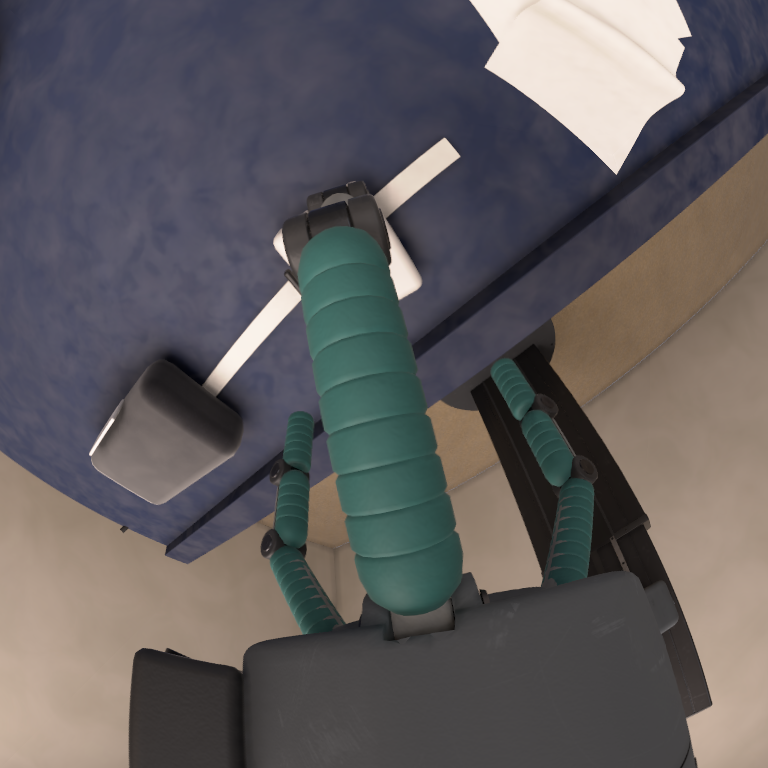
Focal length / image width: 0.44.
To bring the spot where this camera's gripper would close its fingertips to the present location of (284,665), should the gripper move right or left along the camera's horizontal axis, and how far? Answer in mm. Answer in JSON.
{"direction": "left", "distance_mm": 16}

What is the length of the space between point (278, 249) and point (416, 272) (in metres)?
0.107

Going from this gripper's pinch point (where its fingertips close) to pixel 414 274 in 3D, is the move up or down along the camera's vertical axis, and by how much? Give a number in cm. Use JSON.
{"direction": "up", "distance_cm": 6.4}

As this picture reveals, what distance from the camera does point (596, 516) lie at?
0.585 metres

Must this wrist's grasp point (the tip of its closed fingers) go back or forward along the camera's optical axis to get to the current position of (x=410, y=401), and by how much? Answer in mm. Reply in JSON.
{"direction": "back", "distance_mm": 129}

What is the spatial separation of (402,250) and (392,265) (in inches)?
0.54

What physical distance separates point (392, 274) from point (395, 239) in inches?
1.08

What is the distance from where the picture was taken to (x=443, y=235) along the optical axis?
262 millimetres

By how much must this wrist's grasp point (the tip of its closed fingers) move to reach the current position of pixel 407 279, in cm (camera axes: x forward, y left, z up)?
(7.9, -1.7, 6.0)

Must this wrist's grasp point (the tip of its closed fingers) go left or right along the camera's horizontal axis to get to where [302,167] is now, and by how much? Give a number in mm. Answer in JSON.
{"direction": "left", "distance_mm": 62}

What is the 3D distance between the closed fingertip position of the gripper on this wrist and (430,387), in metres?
0.169

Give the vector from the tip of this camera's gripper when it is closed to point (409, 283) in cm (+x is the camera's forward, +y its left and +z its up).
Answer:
(8.1, -1.9, 5.8)

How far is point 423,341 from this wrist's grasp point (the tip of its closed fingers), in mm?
150

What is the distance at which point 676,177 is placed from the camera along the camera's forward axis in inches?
7.80

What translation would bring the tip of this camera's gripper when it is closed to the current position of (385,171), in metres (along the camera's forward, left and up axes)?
(0.048, 0.000, 0.141)

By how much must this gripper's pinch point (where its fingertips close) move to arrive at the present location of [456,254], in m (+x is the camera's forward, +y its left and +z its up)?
(0.099, -0.061, 0.091)

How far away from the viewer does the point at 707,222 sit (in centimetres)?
92.4

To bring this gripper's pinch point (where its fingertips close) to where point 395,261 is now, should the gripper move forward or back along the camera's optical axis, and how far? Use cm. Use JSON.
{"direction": "forward", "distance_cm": 6.8}

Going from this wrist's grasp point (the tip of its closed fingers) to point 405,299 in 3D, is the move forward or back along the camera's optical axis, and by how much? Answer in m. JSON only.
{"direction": "forward", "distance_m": 0.123}

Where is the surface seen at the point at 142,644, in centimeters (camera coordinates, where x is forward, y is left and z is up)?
(93.7, 110.5, -119.1)
